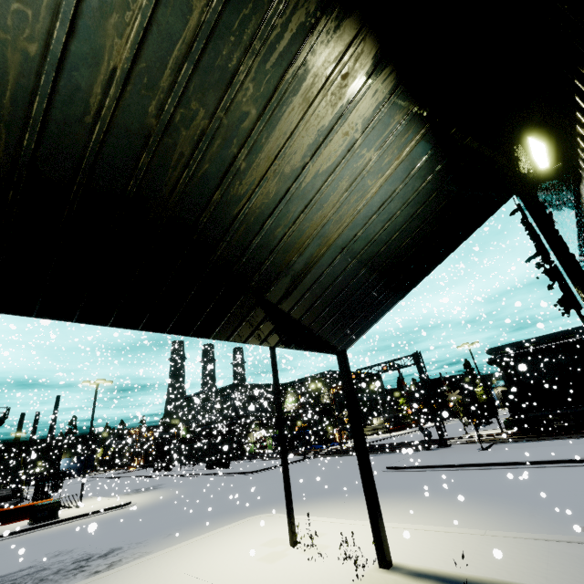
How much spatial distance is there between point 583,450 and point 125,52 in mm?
25814

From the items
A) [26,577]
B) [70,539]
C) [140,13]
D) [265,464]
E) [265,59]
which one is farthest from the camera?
[265,464]

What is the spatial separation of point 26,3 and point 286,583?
34.7 ft

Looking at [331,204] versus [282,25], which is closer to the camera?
[282,25]

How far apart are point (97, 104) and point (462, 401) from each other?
43.1m

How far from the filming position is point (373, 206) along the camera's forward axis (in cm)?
544

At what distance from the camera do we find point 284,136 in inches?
153

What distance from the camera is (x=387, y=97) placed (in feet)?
13.4

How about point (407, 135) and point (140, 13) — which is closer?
point (140, 13)

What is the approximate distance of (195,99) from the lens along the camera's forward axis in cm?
322

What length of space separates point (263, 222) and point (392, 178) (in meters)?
2.45

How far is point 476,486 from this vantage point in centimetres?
1373

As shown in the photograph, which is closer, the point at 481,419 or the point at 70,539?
the point at 70,539

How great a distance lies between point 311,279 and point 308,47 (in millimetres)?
3822

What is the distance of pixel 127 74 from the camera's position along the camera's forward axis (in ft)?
9.38

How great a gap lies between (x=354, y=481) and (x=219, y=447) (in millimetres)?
26112

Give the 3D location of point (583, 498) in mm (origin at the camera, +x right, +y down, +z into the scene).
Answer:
(10281, 7288, 10297)

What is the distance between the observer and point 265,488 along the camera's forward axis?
70.0 ft

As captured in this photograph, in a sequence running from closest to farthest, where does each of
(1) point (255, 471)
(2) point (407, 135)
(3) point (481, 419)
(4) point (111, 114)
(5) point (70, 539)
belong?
(4) point (111, 114), (2) point (407, 135), (5) point (70, 539), (1) point (255, 471), (3) point (481, 419)

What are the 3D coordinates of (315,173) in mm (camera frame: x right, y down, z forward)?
(356, -1807, 4465)

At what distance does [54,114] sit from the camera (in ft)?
9.34

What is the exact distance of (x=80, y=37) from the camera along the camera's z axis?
2578mm

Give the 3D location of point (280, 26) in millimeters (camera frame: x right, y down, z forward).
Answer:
(-120, -2802, 3076)
